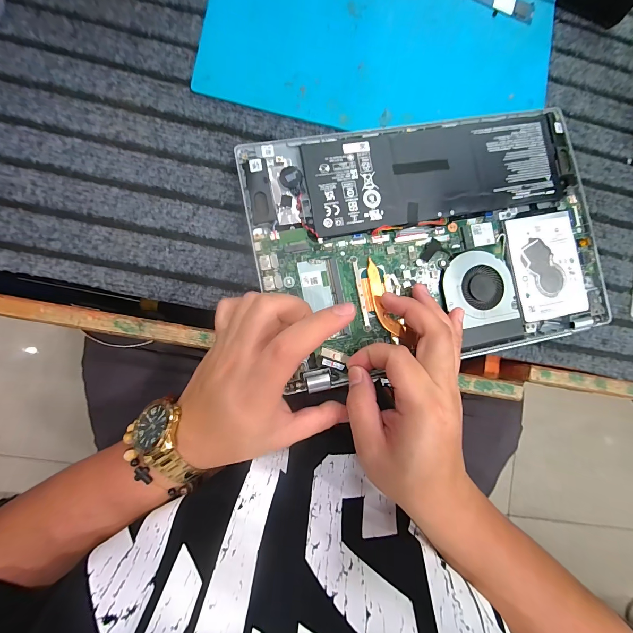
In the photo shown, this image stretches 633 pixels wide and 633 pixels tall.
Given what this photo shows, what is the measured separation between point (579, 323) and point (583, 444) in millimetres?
1228

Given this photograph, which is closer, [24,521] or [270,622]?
[270,622]

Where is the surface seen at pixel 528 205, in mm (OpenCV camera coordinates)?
(207, -108, 300)

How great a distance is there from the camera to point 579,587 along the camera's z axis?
26.5 cm

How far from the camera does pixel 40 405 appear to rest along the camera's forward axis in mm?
985

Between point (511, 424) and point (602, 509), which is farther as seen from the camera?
point (602, 509)

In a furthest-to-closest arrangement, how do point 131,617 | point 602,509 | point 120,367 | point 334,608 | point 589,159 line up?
1. point 602,509
2. point 120,367
3. point 589,159
4. point 334,608
5. point 131,617

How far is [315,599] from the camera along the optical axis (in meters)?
0.218

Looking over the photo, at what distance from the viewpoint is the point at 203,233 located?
272mm

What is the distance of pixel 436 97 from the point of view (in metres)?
0.307

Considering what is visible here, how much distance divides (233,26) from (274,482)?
1.369 feet

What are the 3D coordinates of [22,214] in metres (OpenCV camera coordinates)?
(-0.245, -0.085, 0.255)

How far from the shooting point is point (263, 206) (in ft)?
0.871

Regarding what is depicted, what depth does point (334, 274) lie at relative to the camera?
27.2cm

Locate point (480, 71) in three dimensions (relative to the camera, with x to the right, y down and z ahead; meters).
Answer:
(0.168, -0.251, 0.315)

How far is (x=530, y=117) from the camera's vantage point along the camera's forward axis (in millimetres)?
301

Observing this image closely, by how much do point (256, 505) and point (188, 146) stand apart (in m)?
0.320

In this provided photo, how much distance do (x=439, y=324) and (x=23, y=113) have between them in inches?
15.09

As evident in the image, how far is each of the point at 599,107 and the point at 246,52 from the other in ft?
1.227

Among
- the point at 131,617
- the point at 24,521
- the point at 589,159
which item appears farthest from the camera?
the point at 589,159

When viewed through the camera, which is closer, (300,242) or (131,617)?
(131,617)

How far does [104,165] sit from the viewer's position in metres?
0.265

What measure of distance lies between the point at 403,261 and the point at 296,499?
0.238 metres
